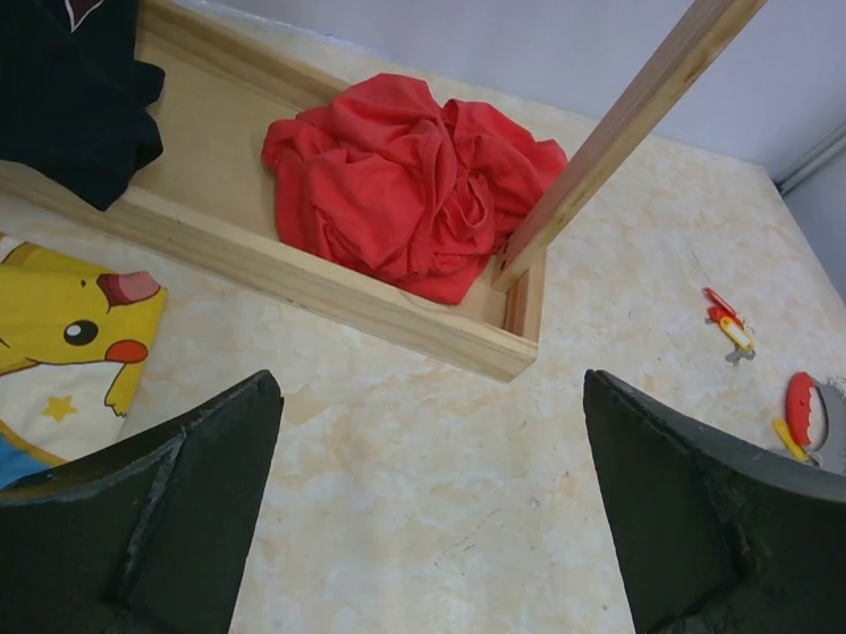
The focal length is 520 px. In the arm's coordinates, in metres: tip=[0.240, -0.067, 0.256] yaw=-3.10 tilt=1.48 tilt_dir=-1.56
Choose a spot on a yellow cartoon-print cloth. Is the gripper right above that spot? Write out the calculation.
Yellow cartoon-print cloth: pixel (77, 322)
Spot straight below the gripper: (311, 543)
Error right in the image ≈ -0.171 m
Error up in the image ≈ 0.113 m
Image right, in the arm's axes = (cos(yaw), sin(yaw)) = (cos(-3.10), sin(-3.10)) = (-0.999, -0.042)
Image up, in the arm's axes = (-sin(yaw), cos(yaw)) = (0.042, -0.999)
Move = error right * image right + error up * image up = -0.171 * (-0.999, -0.042) + 0.113 * (0.042, -0.999) = (0.176, -0.106) m
New position = tip + move = (0.240, -0.067) + (0.176, -0.106) = (0.416, -0.173) m
Distance to move = sqrt(0.176^2 + (-0.106)^2) = 0.205 m
Lined up (within 0.02 m)? 0.205 >= 0.02, so no
